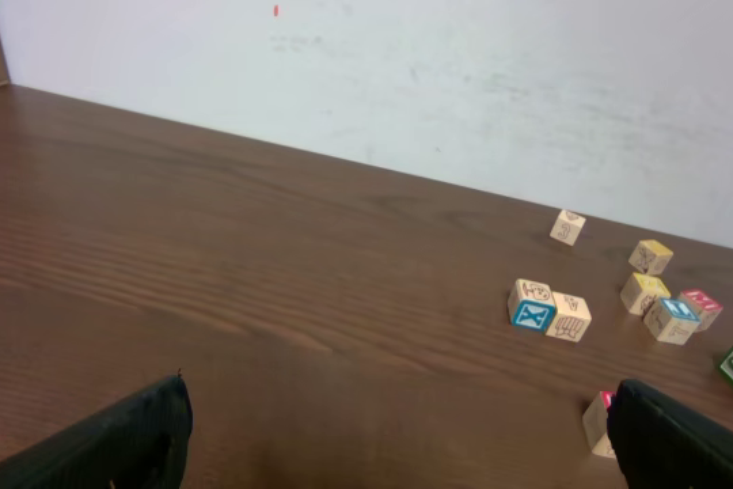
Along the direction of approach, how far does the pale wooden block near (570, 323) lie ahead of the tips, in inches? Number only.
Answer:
9.3
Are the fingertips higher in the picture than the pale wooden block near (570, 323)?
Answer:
no
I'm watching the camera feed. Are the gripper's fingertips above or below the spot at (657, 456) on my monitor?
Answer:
above
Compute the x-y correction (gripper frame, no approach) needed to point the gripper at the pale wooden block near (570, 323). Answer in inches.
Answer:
5.7 to the right, then 6.0 down
